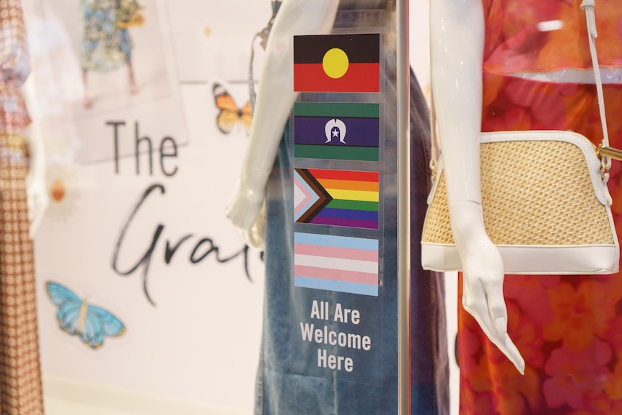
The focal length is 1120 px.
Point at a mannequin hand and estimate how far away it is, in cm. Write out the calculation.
Position in the image: (483, 278)
Edge pixels: (461, 202), (519, 371)
Apparent span = √((519 − 461)² + (371 − 202)²) = 179 px
Physical span ≈ 18.0 cm
Depth = focal length × physical span ÷ apparent span = 1120 × 18.0 ÷ 179 = 112.6 cm
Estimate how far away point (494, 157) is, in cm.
118.2
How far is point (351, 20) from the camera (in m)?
1.238
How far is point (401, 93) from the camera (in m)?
1.224
